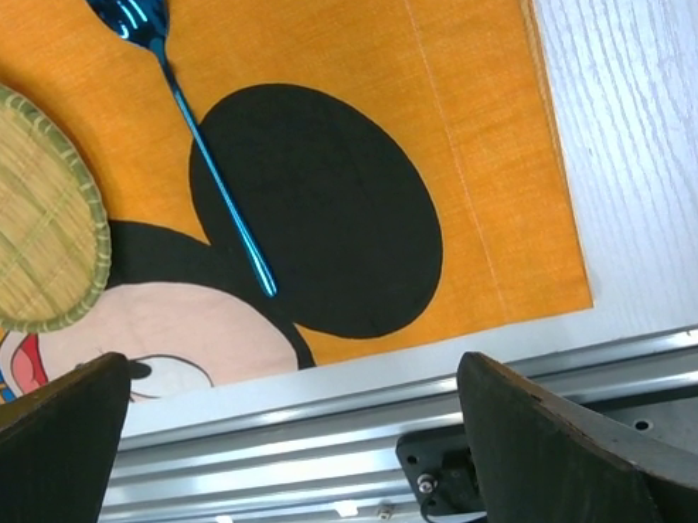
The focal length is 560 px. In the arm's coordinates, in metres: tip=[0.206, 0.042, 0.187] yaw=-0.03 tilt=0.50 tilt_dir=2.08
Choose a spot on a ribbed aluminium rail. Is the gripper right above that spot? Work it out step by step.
Ribbed aluminium rail: at (363, 435)
Where the gripper would land: (382, 186)
Error right in the image ≈ -0.001 m
Error up in the image ≈ -0.184 m
Image right, in the arm's axes = (cos(yaw), sin(yaw)) = (cos(-0.03), sin(-0.03)) = (1.000, -0.030)
Image up, in the arm's axes = (-sin(yaw), cos(yaw)) = (0.030, 1.000)
Move = error right × image right + error up × image up = -0.001 × (1.000, -0.030) + (-0.184) × (0.030, 1.000) = (-0.007, -0.184) m
New position = tip + move = (0.206, 0.042) + (-0.007, -0.184) = (0.199, -0.142) m
Length of the move = √((-0.007)² + (-0.184)²) = 0.184 m
Lined up (within 0.02 m)? 0.184 ≥ 0.02, so no
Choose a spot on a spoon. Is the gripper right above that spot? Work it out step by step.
Spoon: at (186, 109)
Where the gripper would land: (382, 186)
Error right in the image ≈ -0.112 m
Error up in the image ≈ 0.035 m
Image right, in the arm's axes = (cos(yaw), sin(yaw)) = (cos(-0.03), sin(-0.03)) = (1.000, -0.030)
Image up, in the arm's axes = (-sin(yaw), cos(yaw)) = (0.030, 1.000)
Move = error right × image right + error up × image up = -0.112 × (1.000, -0.030) + 0.035 × (0.030, 1.000) = (-0.111, 0.038) m
New position = tip + move = (0.206, 0.042) + (-0.111, 0.038) = (0.095, 0.080) m
Length of the move = √((-0.111)² + 0.038²) = 0.117 m
Lined up (within 0.02 m)? 0.117 ≥ 0.02, so no
